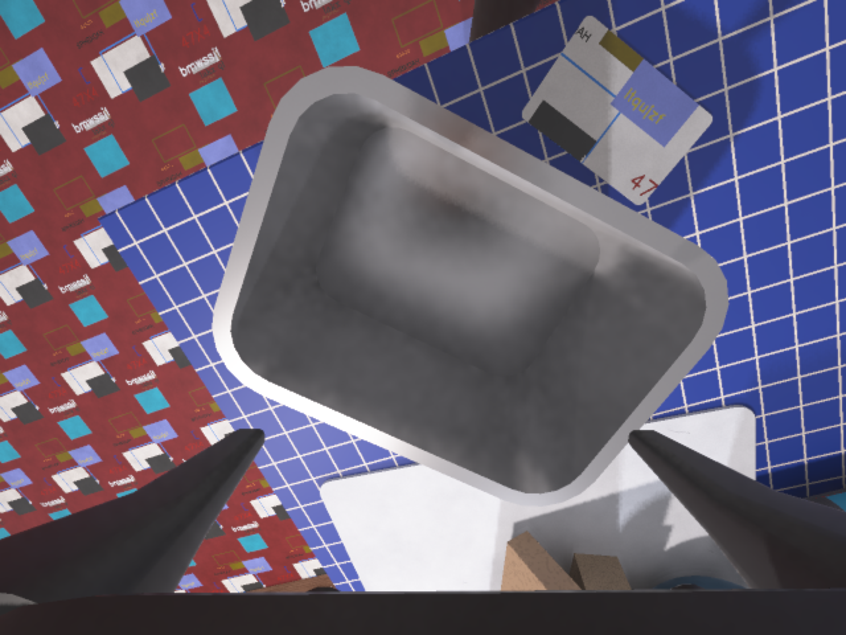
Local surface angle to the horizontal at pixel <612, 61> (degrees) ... 0
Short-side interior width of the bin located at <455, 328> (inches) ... 4.3
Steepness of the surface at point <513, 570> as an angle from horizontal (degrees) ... 57
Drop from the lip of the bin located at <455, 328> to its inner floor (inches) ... 4.0
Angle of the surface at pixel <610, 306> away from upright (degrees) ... 0
